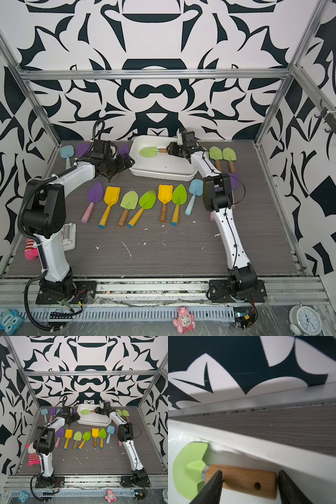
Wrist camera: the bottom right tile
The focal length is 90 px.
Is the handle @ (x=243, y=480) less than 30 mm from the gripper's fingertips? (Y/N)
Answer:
Y.
